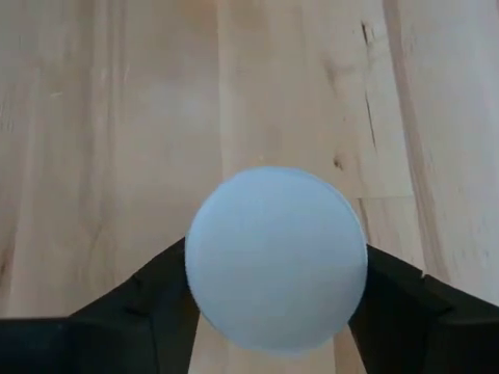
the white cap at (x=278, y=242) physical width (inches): 1.7
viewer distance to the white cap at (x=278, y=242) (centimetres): 8.1
